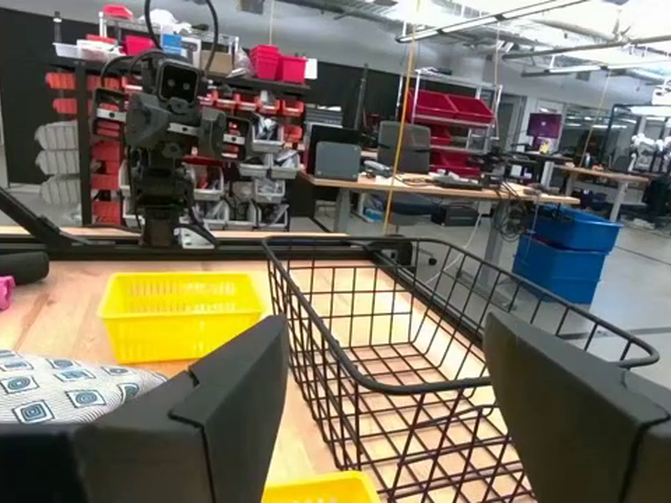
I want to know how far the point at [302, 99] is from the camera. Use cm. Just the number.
224.6
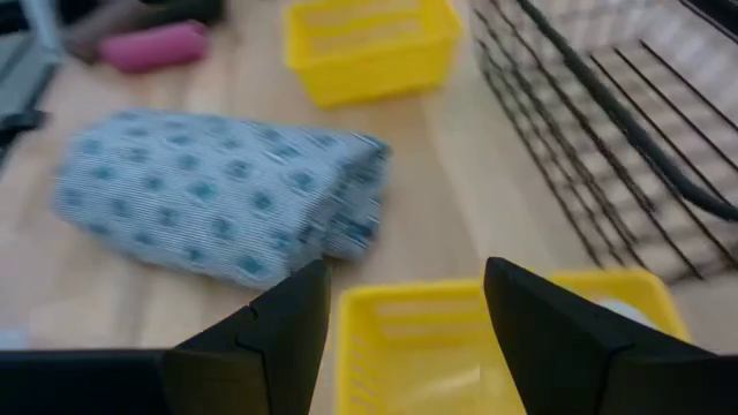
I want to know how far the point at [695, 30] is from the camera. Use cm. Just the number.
36.2
